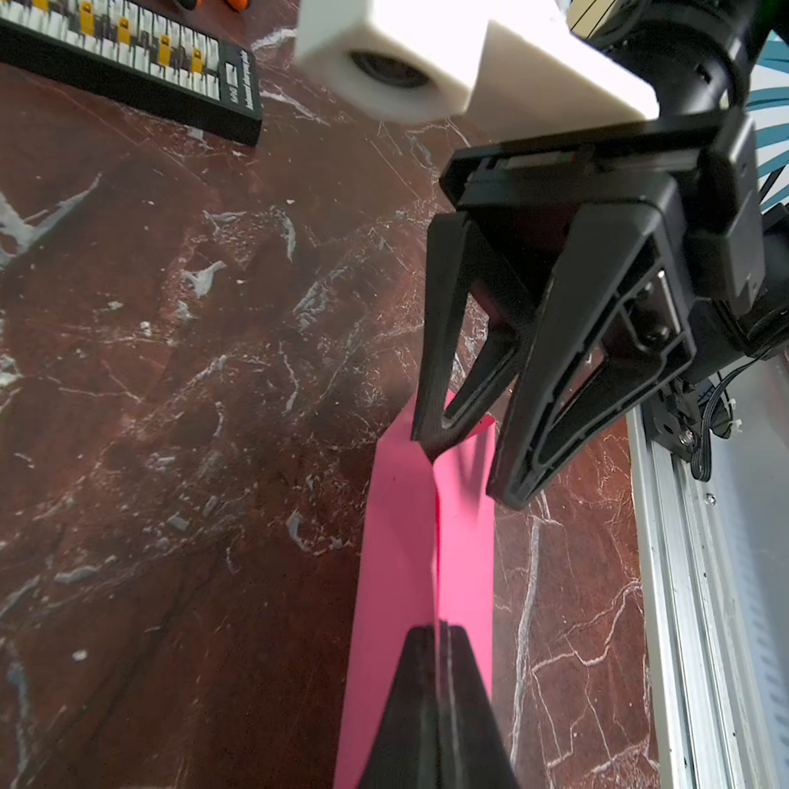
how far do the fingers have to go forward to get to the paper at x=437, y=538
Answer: 1.6 centimetres
